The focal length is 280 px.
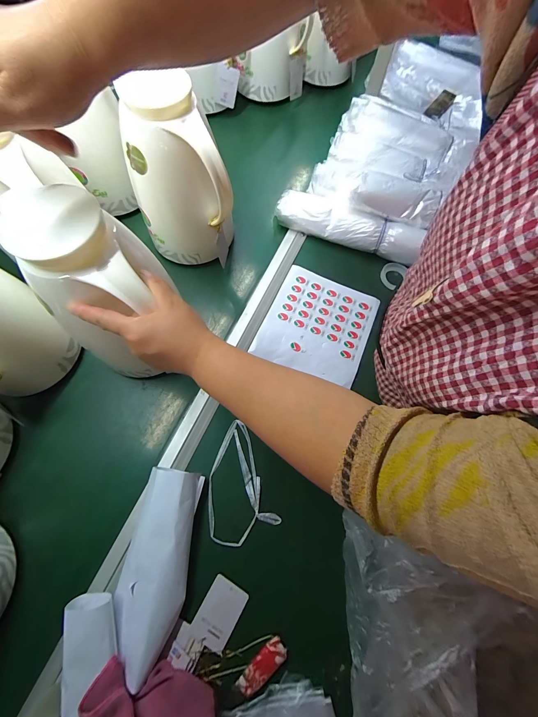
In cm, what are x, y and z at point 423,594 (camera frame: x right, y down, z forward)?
(16.2, 24.7, 29.2)

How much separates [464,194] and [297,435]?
25.6 centimetres

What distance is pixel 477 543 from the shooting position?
166 mm

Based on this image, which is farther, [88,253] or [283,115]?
[283,115]

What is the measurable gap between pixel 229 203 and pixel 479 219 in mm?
335

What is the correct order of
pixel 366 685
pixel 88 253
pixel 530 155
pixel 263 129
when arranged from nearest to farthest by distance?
pixel 530 155
pixel 88 253
pixel 366 685
pixel 263 129

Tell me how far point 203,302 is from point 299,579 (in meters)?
0.465

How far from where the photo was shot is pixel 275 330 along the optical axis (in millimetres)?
512

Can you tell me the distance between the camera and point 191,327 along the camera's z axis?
0.285 metres

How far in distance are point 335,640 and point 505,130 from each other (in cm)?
55.7

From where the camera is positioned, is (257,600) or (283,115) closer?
(257,600)

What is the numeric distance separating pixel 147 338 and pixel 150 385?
0.227 m

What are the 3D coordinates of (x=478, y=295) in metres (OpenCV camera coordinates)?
(0.137, -0.041, 0.182)

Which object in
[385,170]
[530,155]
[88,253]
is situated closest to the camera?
[530,155]

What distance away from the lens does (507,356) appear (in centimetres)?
18.4

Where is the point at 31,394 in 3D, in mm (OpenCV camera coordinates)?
(-381, 58, 449)

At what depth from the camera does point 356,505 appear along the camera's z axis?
22.9 cm

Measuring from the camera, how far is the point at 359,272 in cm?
57.2

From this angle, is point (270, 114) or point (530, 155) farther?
point (270, 114)

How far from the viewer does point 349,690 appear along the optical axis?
0.328 m

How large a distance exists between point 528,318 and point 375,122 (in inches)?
23.64

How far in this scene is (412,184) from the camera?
529 millimetres

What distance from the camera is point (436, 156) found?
0.570 metres
